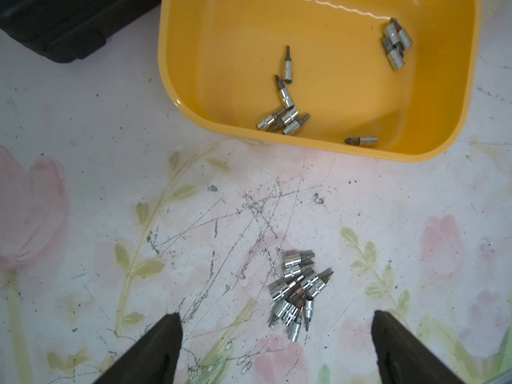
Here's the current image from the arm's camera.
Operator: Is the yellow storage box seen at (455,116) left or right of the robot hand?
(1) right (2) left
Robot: 1
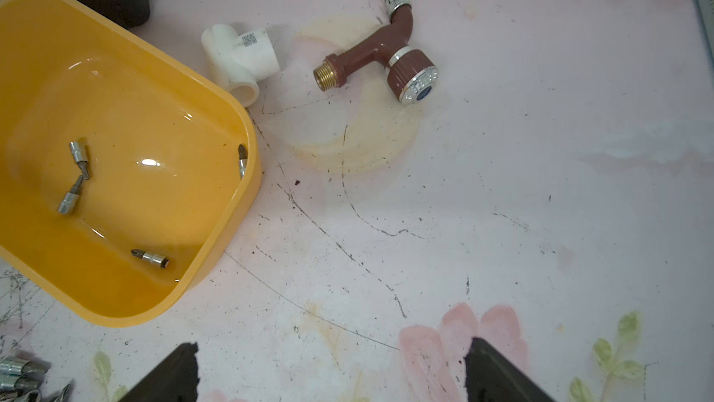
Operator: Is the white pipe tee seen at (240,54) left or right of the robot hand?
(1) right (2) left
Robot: 2
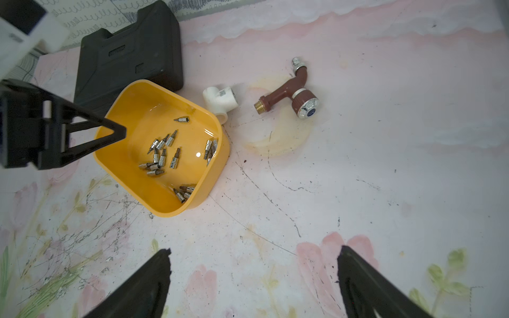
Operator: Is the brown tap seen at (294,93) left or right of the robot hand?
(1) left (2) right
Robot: 2
